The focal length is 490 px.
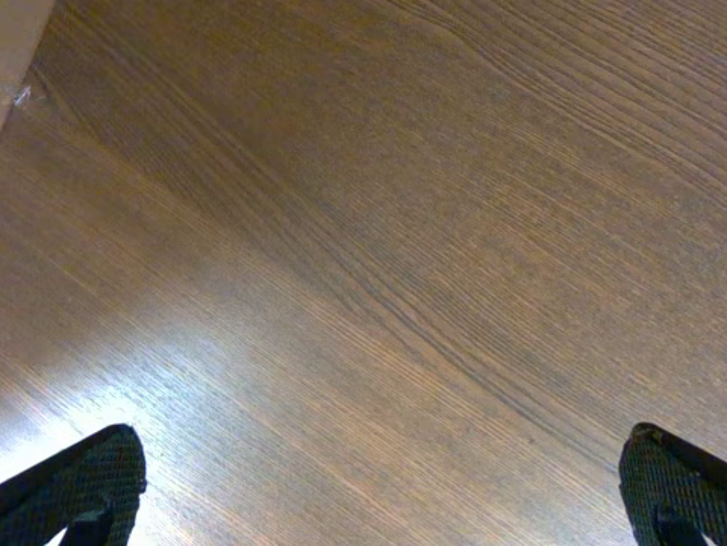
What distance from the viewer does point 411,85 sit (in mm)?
299

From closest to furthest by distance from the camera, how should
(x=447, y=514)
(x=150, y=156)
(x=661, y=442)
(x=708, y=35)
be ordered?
(x=661, y=442) < (x=708, y=35) < (x=447, y=514) < (x=150, y=156)

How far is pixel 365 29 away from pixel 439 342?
19.9 centimetres

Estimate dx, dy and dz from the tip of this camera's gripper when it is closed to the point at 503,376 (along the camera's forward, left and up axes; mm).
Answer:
(205, -83, -30)

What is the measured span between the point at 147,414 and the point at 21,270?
0.15 meters

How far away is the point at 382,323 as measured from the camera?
316mm

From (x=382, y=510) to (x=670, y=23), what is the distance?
0.34m

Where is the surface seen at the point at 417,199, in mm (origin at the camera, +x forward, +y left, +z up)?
(304, -34, 45)

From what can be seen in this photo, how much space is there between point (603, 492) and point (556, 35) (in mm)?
272

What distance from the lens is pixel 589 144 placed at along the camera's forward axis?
0.28 meters

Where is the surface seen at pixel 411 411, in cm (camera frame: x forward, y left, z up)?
(31.6, -3.1, -9.0)

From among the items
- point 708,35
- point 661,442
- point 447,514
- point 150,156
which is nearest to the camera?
point 661,442

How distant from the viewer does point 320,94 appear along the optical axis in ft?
1.03

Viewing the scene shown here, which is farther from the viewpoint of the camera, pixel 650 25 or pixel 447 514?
pixel 447 514

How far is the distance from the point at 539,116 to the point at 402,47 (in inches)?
3.67

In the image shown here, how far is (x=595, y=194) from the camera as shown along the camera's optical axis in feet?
0.91

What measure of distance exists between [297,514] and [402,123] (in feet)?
0.89

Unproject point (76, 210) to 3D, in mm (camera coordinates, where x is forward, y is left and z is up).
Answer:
(367, 209, 46)

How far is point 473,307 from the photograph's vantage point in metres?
0.30

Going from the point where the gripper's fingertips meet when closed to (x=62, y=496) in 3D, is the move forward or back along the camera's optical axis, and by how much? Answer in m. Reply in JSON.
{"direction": "back", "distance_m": 0.020}

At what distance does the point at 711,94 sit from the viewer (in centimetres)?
25.9

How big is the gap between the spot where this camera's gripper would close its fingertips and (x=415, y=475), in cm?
24.7

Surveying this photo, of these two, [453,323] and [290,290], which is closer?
[453,323]

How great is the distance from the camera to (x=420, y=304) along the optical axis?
309 mm

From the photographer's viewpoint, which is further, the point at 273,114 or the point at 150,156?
the point at 150,156

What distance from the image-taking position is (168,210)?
1.142 ft

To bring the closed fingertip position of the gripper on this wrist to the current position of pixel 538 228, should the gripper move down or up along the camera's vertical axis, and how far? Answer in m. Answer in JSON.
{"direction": "up", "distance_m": 0.061}
